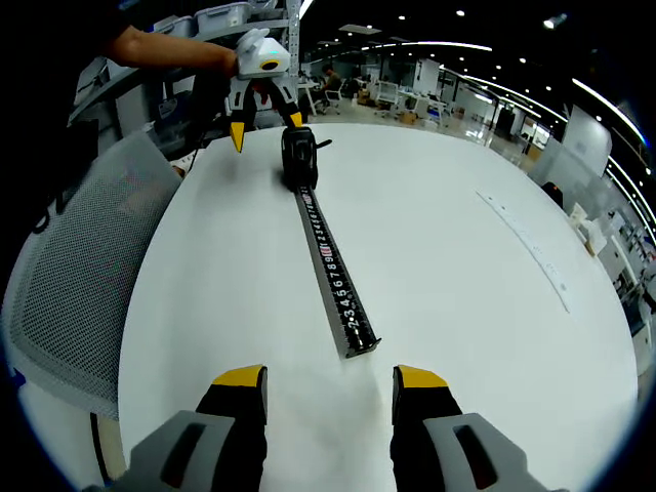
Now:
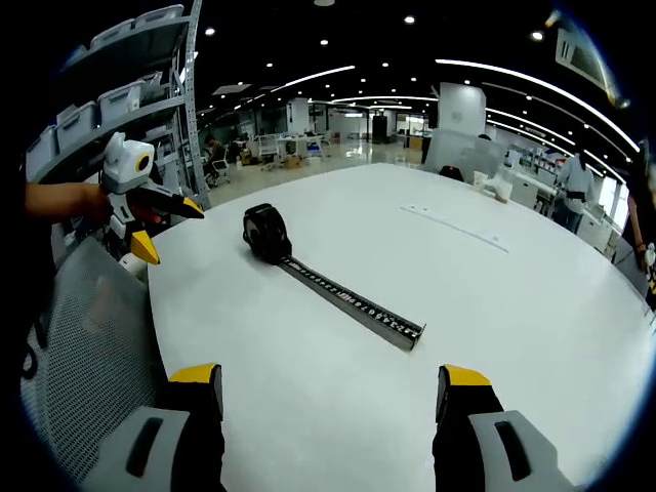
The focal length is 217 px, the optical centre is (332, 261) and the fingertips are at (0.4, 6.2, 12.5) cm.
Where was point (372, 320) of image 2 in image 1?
[331, 294]
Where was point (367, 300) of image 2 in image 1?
[344, 268]
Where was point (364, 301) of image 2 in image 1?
[340, 267]
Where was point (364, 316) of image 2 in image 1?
[326, 284]
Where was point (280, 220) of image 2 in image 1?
[310, 146]
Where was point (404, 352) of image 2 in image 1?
[339, 356]
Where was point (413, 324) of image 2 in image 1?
[370, 328]
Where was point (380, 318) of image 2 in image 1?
[341, 296]
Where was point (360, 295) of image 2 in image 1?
[342, 258]
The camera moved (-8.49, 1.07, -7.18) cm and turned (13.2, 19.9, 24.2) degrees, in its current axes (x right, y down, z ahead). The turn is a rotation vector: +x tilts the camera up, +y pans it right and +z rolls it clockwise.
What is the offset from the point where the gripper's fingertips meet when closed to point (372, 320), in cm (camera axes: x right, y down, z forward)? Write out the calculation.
In image 1: (331, 294)
Lens distortion: small
With the camera's turn undone = (331, 294) rotated by (-13.2, -19.9, -24.2) degrees = (279, 364)
Shift in x = 279 - 372 = -93 px
Pixels from centre = 279 - 332 = -53 px
Depth = (focal length × move right - pixels from centre × move ahead) / shift = (217 × (-8.49) - (-53) × (-7.18)) / (-93) = (-1842.33 - 380.54) / (-93) = -2222.87 / (-93) = 23.9 cm
Right of the camera ≈ 4.6 cm
Down from the camera ≈ 6.7 cm
Offset = (right, down, depth) - fingertips = (4.6, 6.7, 23.9) - (0.4, 6.2, 12.5) = (4.2, 0.5, 11.4) cm
Between the fingers? no
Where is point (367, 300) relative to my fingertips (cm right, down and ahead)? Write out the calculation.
In image 1: (344, 268)
Lens distortion: small
With the camera's turn undone = (344, 268) rotated by (-13.2, -19.9, -24.2) degrees = (281, 330)
Shift in x = 281 - 367 = -86 px
Pixels from centre = 281 - 332 = -51 px
Depth = (focal length × move right - pixels from centre × move ahead) / shift = (217 × (-8.49) - (-51) × (-7.18)) / (-86) = (-1842.33 - 366.18) / (-86) = -2208.51 / (-86) = 25.7 cm
Right of the camera ≈ 4.3 cm
Down from the camera ≈ 4.8 cm
Offset = (right, down, depth) - fingertips = (4.3, 4.8, 25.7) - (0.4, 6.2, 12.5) = (3.9, -1.4, 13.2) cm
Between the fingers? no
